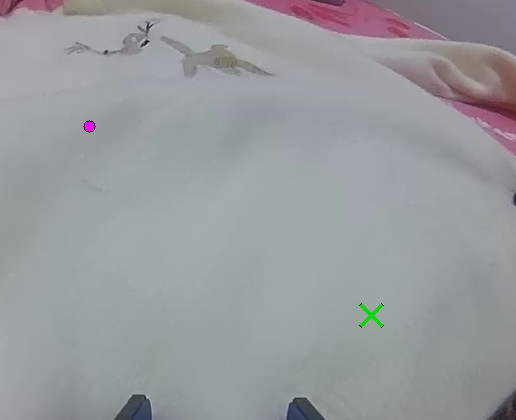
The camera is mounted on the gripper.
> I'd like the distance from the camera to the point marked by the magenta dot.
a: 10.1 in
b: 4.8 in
a: 10.1 in
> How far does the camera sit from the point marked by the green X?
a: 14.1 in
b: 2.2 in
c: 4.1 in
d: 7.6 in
d: 7.6 in
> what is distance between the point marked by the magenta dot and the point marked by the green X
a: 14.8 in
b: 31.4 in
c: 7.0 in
c: 7.0 in
